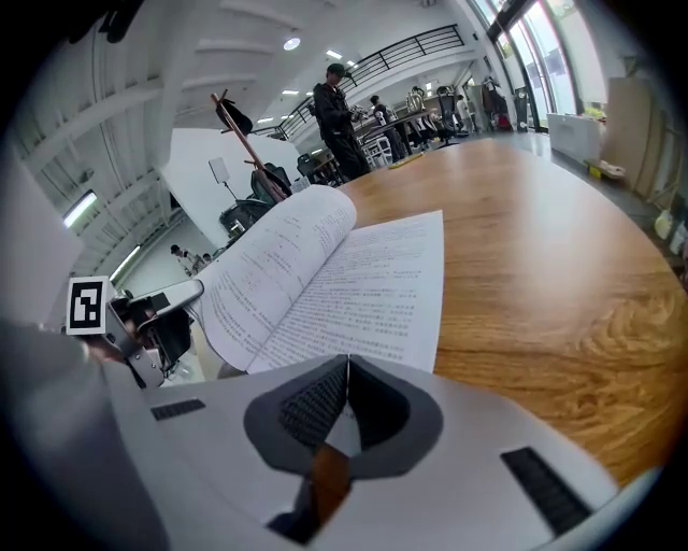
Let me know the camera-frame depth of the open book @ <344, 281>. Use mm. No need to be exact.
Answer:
190 mm.
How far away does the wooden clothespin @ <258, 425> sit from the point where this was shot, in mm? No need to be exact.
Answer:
Not in frame.
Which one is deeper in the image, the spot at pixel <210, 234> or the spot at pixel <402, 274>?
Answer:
The spot at pixel <210, 234>.
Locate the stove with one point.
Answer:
No stove in this image.
